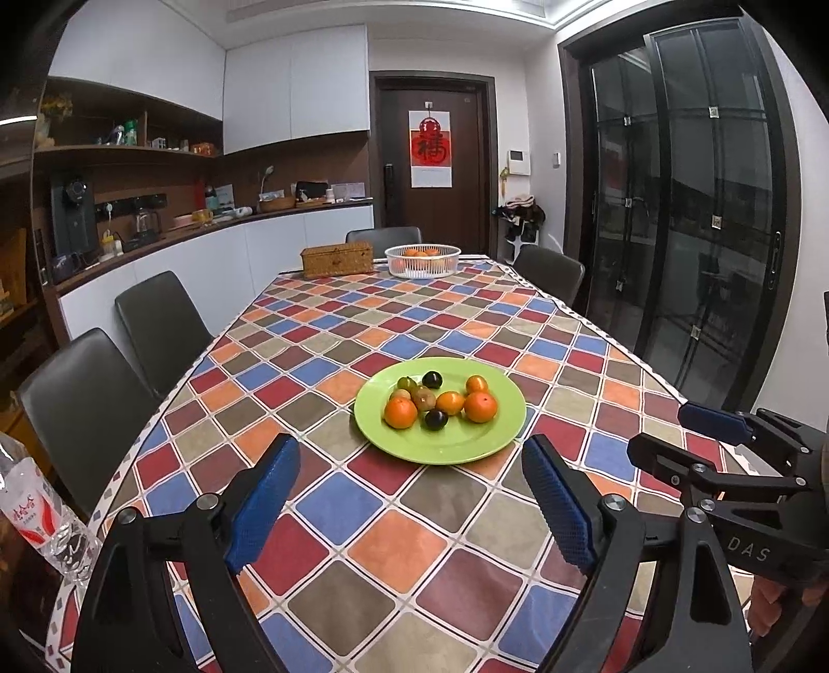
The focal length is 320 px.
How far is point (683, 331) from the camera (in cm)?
107.8
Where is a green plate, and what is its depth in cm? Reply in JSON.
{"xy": [461, 442], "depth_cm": 35.6}
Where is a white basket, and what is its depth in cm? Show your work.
Pixel: (439, 265)
Endpoints: (388, 261), (458, 261)
Size in pixels = 458 - 388 = 70 px
True size ≈ 23.4 cm
Depth = focal length × true size / size in pixels = 320 × 23.4 / 70 = 107.0 cm
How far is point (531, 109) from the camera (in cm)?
184.8
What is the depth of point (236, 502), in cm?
7.5
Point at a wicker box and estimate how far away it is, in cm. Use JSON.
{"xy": [343, 258], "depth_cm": 106.8}
